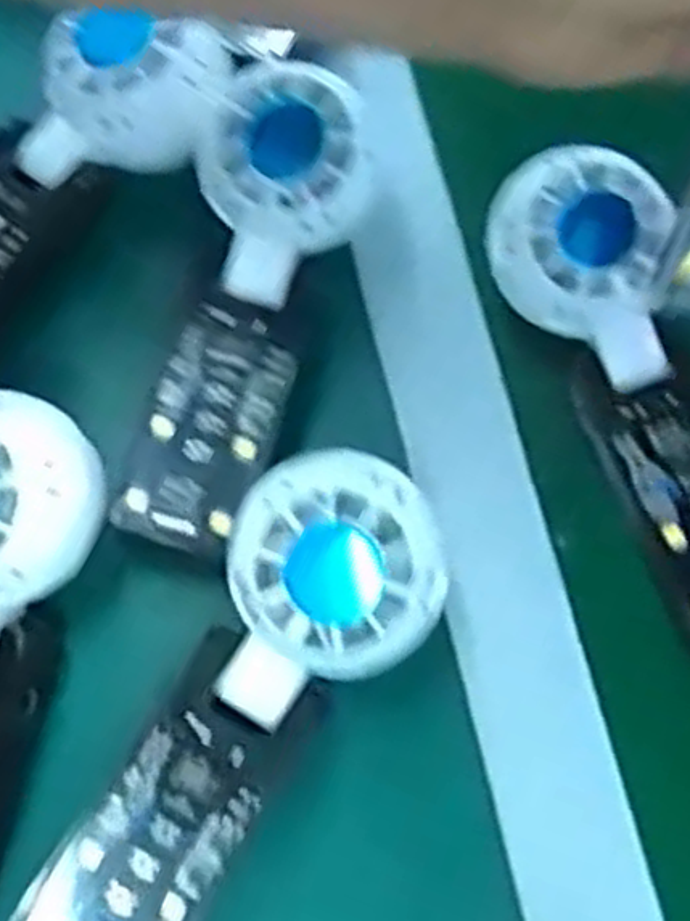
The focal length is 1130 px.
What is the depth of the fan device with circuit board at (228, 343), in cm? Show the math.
Opposite edges: (319, 67), (159, 547)
Actual size ≈ 16.8 cm
Size in the image = √((319 − 159)² + (547 − 67)²) = 506 px
Depth = focal length × actual size / size in the image = 1130 × 16.8 / 506 = 37.5 cm
